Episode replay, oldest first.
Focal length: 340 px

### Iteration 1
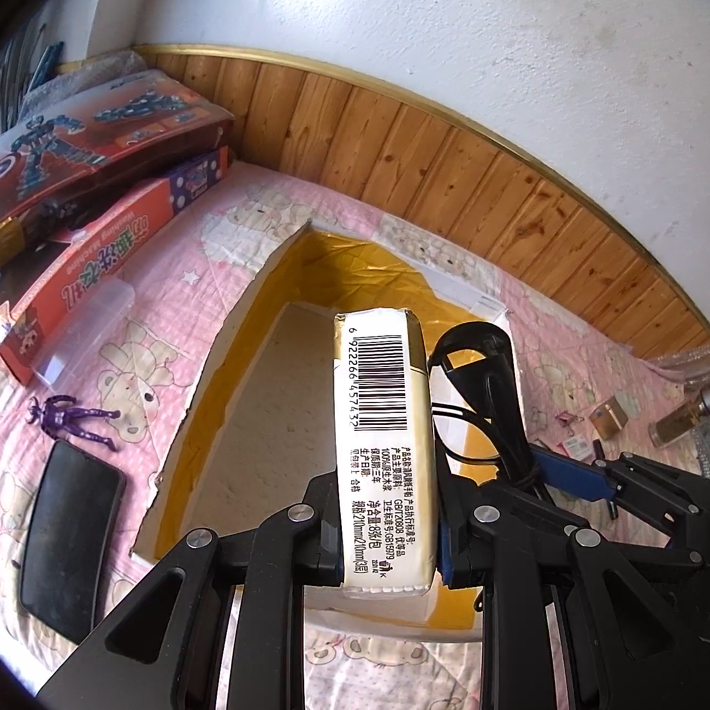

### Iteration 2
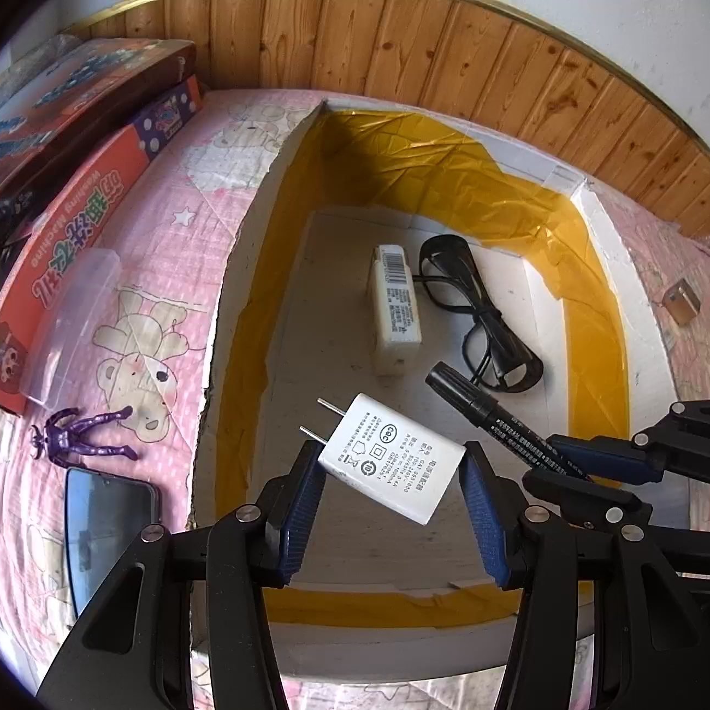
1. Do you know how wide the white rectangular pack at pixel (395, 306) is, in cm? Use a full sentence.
The white rectangular pack at pixel (395, 306) measures 2.7 centimetres across.
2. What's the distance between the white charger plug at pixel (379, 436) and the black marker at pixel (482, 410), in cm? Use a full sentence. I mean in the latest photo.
The direct distance between the white charger plug at pixel (379, 436) and the black marker at pixel (482, 410) works out to 5.6 centimetres.
